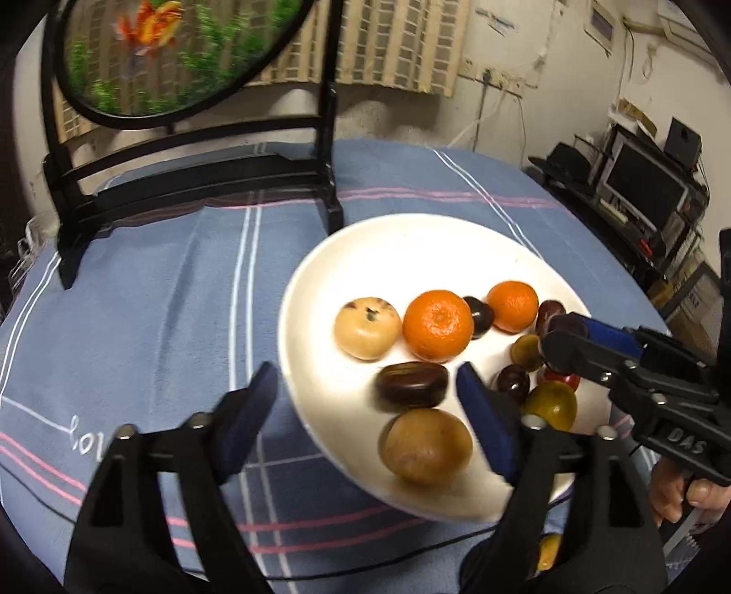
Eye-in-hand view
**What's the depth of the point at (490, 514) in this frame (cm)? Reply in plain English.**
Its depth is about 9.2 centimetres.

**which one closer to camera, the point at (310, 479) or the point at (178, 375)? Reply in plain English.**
The point at (310, 479).

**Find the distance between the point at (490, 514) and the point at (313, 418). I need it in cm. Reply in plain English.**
I'd say 10.2 centimetres.

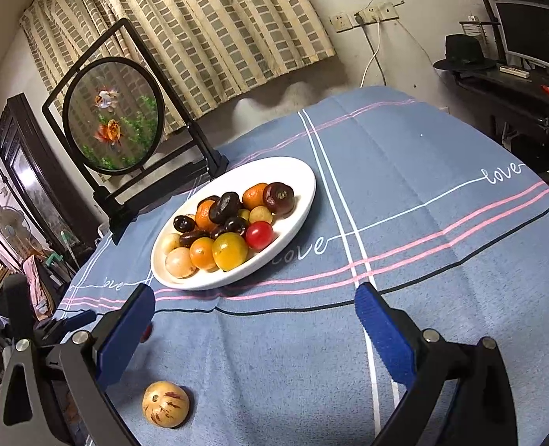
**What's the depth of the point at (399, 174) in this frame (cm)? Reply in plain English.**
Its depth is about 24.9 centimetres.

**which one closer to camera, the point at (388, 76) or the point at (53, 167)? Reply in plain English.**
The point at (388, 76).

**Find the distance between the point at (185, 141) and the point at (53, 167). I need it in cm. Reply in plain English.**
I'd say 105.8 centimetres.

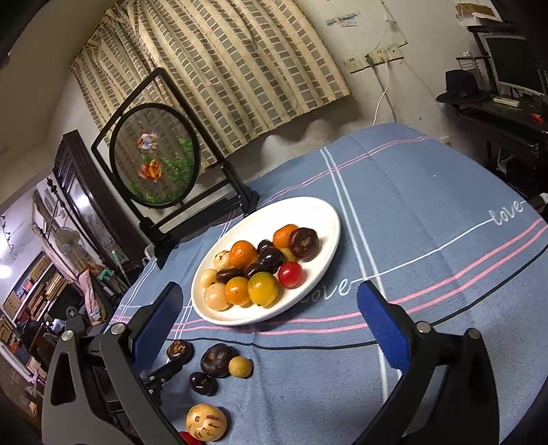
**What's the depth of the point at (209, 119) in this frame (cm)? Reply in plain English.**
Its depth is about 90.3 centimetres.

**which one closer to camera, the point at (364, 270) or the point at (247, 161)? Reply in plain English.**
The point at (364, 270).

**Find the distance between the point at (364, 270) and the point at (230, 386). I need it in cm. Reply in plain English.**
I'd say 19.9 centimetres.

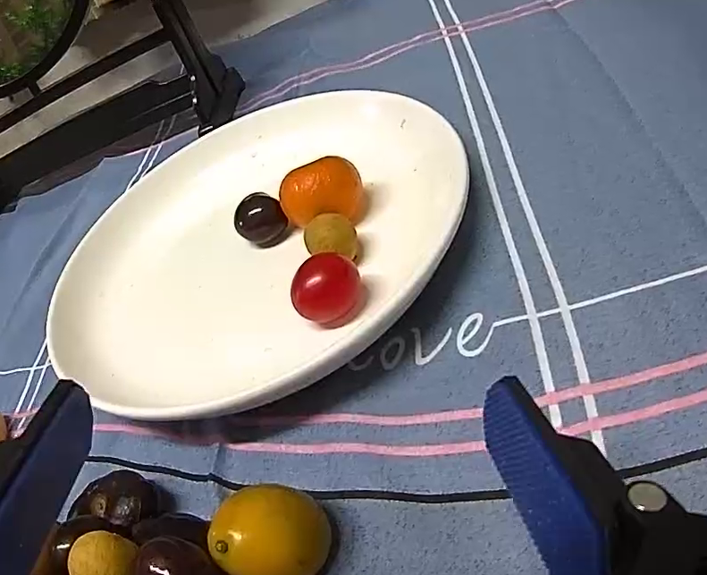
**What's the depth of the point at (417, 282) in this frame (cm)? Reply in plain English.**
Its depth is about 21.4 centimetres.

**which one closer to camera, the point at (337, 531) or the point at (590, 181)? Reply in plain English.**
The point at (337, 531).

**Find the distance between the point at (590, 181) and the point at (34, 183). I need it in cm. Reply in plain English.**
I'd say 60.0 centimetres.

